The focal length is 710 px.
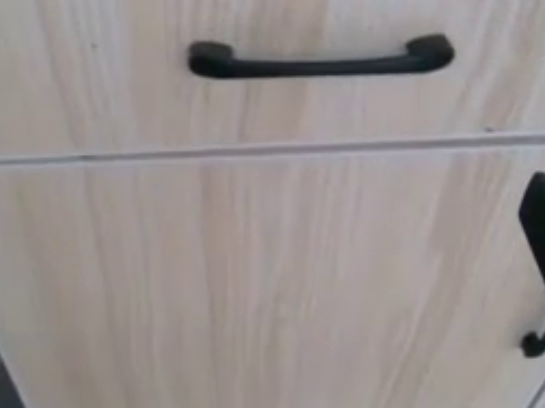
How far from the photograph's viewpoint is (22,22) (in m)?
0.32

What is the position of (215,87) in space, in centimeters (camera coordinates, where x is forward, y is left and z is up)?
(36.3, 3.0, 5.8)

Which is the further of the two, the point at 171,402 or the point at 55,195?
the point at 171,402

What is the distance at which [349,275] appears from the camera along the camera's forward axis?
49.9cm

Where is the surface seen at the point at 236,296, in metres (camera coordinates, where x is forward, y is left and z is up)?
(0.505, 0.026, -0.066)

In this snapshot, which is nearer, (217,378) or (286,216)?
(286,216)

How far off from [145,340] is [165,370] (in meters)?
0.05

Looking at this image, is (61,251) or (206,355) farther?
(206,355)

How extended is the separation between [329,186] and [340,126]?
0.05 meters

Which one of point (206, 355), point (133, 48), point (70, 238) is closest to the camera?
point (133, 48)

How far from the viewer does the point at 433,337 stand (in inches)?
22.73

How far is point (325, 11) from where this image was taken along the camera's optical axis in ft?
1.12

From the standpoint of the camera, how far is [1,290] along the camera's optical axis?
470 mm

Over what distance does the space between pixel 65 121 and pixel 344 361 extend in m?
0.33

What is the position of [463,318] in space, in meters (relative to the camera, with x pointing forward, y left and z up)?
(0.560, -0.143, -0.088)

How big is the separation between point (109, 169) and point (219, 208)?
7.3 cm

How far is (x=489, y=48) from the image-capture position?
370mm

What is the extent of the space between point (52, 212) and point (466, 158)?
0.796 feet

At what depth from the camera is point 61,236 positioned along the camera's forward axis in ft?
1.43

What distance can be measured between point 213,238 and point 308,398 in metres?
0.24

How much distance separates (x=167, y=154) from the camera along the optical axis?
39.2 centimetres

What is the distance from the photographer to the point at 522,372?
0.64 metres

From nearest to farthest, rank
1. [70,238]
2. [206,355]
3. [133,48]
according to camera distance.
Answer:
1. [133,48]
2. [70,238]
3. [206,355]
